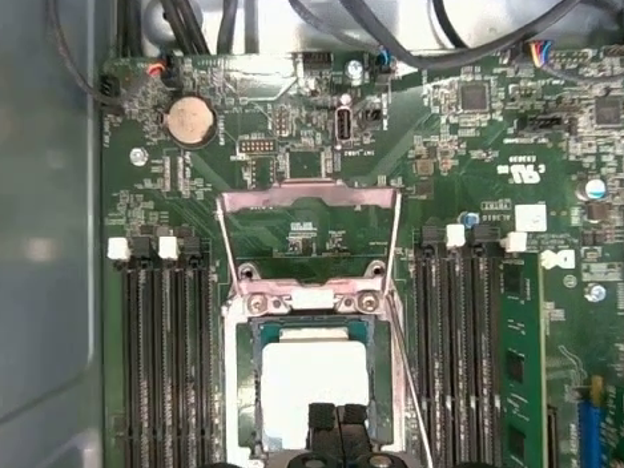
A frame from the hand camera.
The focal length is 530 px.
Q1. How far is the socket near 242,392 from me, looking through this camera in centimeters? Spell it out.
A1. Twenty-two centimetres.

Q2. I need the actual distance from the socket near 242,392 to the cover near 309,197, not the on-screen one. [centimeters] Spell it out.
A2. Nine centimetres.

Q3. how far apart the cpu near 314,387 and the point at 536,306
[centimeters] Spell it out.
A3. Nine centimetres.

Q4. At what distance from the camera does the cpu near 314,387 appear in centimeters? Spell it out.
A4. Twenty-two centimetres.

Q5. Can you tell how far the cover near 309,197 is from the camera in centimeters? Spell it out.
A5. Twenty-three centimetres.

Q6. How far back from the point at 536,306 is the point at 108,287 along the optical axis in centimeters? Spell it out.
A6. Three centimetres.

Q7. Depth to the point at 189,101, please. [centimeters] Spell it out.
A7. Twenty-two centimetres.

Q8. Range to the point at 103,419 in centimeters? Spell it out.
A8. Twenty-three centimetres.

